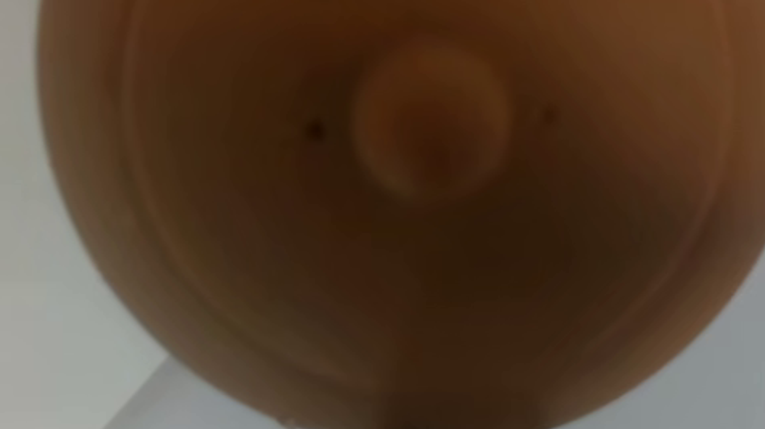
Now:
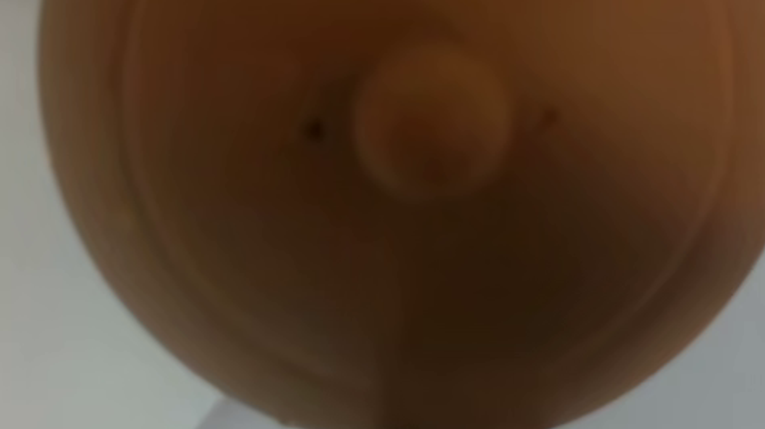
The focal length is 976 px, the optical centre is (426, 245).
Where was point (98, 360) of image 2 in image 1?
[49, 319]
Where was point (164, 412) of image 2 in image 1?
[114, 375]
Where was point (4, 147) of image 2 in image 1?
out of view
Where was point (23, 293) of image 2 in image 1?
out of view
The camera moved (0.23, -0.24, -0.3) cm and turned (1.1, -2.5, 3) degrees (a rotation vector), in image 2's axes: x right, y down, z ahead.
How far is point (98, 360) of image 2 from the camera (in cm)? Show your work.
In image 1: (49, 319)
Lens distortion: small
Corrected for the turn = (49, 319) rotated by (-1.1, 2.5, -3) degrees = (101, 355)
Shift in y = 355 - 360 = -5 px, too small to triangulate
Depth by eye: about 34.6 cm
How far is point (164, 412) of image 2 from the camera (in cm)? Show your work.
In image 1: (114, 375)
Lens distortion: small
Corrected for the turn = (114, 375) rotated by (-1.1, 2.5, -3) degrees = (167, 407)
Shift in y = 407 - 412 = -5 px, too small to triangulate
Depth by eye: about 43.6 cm
